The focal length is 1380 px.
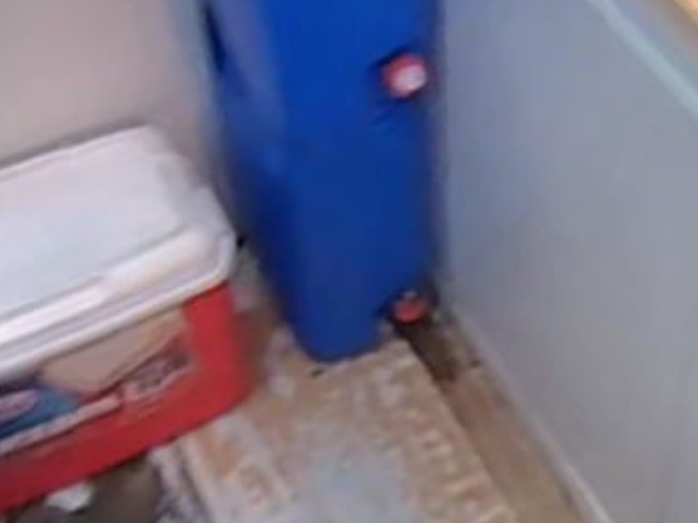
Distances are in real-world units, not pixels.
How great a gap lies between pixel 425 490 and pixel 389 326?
0.223 m

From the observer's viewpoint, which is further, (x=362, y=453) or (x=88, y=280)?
(x=362, y=453)

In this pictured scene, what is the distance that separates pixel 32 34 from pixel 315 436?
57.0cm

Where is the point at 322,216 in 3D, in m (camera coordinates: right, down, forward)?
(-0.030, -0.052, 1.597)

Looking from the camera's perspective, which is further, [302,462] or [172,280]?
[302,462]

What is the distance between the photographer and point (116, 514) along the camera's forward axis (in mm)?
1599

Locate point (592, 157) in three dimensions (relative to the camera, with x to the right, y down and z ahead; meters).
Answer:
(0.261, -0.111, 1.461)

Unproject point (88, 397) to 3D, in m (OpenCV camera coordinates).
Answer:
(-0.278, 0.144, 1.525)

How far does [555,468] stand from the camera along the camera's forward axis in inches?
62.18

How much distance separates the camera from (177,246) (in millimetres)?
1441

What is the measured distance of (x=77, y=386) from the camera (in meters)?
1.500

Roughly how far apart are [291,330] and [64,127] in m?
0.396

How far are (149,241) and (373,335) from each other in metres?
0.380

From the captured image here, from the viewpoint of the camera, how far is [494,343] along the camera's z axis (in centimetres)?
167.1

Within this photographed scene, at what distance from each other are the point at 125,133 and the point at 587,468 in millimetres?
636

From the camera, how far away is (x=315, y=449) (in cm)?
164.7

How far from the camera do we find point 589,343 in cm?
156.9

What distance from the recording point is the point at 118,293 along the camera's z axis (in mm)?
1411

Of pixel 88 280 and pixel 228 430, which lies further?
pixel 228 430

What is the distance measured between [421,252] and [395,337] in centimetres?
13.3

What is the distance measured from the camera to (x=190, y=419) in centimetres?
165.1
